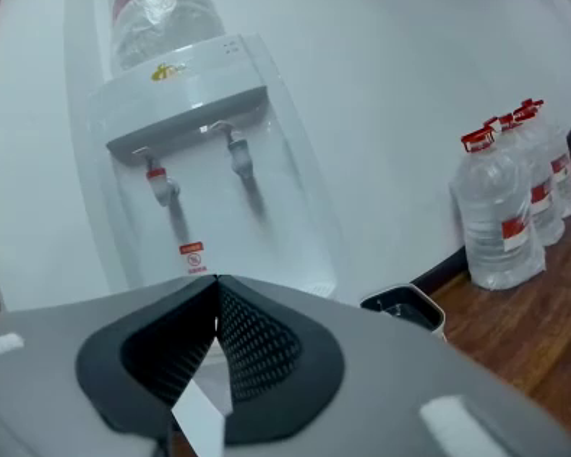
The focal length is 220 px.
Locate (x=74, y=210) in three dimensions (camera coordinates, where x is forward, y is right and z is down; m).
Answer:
(0.382, -0.510, -0.014)

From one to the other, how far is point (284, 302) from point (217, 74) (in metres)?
0.278

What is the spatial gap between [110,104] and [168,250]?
0.743ft

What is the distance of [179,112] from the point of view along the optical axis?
226 millimetres

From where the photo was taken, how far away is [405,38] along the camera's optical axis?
27.31 inches

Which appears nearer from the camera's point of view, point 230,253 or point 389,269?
point 230,253

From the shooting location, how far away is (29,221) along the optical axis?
1.155ft

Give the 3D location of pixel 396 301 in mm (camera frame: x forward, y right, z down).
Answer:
(691, 346, 232)

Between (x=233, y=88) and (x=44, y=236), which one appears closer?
(x=233, y=88)

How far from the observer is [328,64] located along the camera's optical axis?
63.8 centimetres

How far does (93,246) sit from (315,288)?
1.657 feet

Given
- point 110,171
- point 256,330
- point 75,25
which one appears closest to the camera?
point 256,330

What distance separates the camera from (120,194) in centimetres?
23.3

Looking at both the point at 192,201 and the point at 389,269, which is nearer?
the point at 192,201

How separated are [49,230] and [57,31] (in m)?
0.663

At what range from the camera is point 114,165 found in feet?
0.737

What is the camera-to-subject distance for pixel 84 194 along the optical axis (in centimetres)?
38.6

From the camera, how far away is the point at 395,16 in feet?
2.214

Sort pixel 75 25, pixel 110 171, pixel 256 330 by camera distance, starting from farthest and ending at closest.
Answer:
pixel 75 25
pixel 110 171
pixel 256 330

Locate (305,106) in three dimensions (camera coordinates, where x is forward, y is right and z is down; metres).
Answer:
(0.642, 0.081, -0.383)

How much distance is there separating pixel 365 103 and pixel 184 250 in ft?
2.431

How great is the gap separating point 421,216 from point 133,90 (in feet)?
3.053

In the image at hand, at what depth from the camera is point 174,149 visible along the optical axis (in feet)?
0.850
